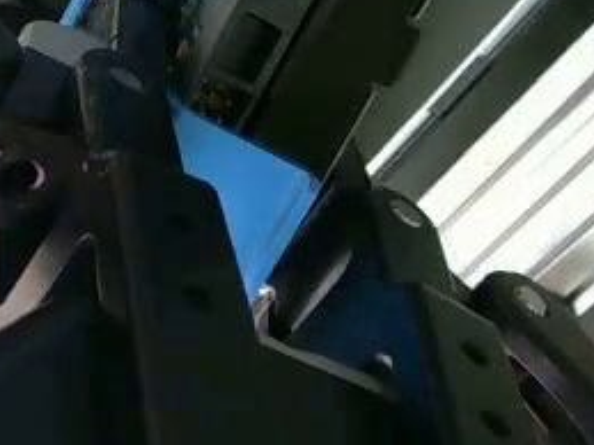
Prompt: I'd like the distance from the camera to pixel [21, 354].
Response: Its depth is about 0.076m.

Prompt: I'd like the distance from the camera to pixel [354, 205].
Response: Its depth is about 0.131m.

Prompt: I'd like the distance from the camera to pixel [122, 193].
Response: Its depth is about 0.089m.

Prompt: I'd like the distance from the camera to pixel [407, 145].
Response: Its depth is about 0.387m.

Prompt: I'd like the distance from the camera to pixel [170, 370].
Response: Its depth is about 0.073m.

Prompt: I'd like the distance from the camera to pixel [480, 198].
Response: Its depth is about 0.633m.

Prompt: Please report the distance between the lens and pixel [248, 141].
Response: 0.125m, roughly.

